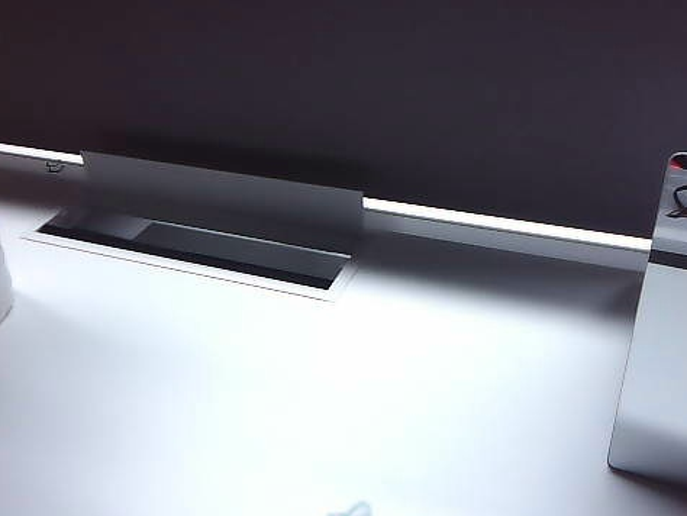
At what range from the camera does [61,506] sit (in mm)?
486

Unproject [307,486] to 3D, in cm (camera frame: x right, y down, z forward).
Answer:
(-2.5, 16.5, 47.6)

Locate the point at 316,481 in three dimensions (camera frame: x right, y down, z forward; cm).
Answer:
(-1.9, 16.2, 47.7)

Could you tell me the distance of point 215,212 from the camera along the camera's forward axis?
0.786 metres

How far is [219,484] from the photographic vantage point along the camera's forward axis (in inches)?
19.12

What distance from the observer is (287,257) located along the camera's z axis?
703 mm

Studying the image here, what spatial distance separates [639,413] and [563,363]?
0.123m

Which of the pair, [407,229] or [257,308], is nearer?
[257,308]

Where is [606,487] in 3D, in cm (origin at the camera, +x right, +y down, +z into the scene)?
(18.3, 16.0, 44.6)

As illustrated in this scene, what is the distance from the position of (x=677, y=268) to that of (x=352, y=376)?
0.281m

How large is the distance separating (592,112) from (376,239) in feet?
0.838

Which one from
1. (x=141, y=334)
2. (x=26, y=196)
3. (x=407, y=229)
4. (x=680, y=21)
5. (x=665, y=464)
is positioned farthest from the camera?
(x=26, y=196)

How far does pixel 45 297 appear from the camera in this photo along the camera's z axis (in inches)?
27.23

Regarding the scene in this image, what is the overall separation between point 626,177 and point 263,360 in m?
0.375

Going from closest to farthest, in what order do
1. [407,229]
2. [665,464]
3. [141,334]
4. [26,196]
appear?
[665,464] < [141,334] < [407,229] < [26,196]

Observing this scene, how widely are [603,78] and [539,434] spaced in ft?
1.003

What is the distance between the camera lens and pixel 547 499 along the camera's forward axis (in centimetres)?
44.4

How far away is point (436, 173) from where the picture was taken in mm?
685

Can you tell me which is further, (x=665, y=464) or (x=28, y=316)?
(x=28, y=316)

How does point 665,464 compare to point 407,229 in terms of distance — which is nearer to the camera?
point 665,464

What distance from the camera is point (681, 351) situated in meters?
0.387

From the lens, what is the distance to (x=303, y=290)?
656 millimetres

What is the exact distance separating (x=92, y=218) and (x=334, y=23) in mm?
379
